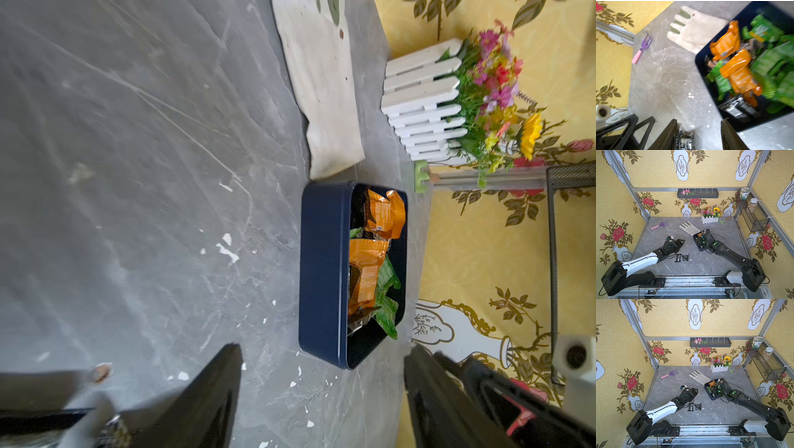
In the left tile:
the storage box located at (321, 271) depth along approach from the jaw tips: 0.14 meters
